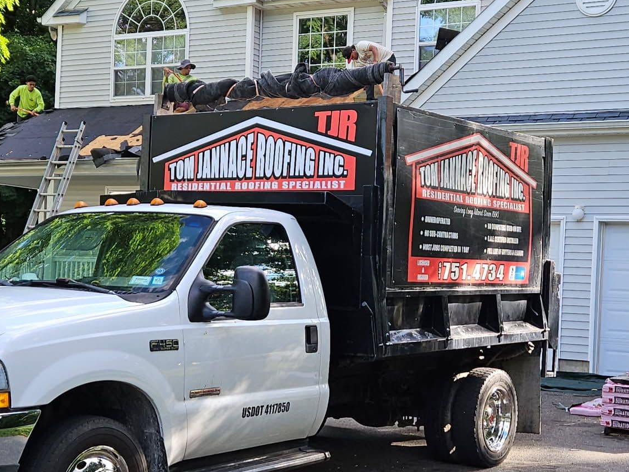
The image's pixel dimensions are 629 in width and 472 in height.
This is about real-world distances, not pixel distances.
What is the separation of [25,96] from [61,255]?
15327mm

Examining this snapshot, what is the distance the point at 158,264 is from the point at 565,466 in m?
4.46

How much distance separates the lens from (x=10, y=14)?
31.4 m

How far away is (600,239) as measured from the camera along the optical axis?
14.1 m

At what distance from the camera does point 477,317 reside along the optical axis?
323 inches

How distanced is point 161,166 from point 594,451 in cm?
488

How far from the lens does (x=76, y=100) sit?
69.8ft

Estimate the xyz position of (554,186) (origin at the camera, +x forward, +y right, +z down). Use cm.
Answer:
(1441, 359, -74)

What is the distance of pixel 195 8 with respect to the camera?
20199 millimetres

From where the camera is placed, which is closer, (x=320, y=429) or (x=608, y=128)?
(x=320, y=429)

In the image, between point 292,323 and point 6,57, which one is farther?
point 6,57

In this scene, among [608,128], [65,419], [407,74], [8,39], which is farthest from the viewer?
[8,39]

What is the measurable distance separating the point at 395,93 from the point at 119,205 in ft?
7.07

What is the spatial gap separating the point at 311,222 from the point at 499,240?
2.05 m

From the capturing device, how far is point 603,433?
10.1 metres

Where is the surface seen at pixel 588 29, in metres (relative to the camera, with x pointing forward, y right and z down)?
(14.33, 4.05, -3.06)

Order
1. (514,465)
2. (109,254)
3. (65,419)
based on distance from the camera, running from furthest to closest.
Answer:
(514,465) → (109,254) → (65,419)

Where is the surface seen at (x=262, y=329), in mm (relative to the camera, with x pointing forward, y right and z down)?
(6146, -330, 595)

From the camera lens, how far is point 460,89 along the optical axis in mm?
15164

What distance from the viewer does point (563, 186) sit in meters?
14.4

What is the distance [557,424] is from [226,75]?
1163 centimetres

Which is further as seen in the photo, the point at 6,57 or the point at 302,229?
the point at 6,57

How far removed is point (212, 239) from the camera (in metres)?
6.05
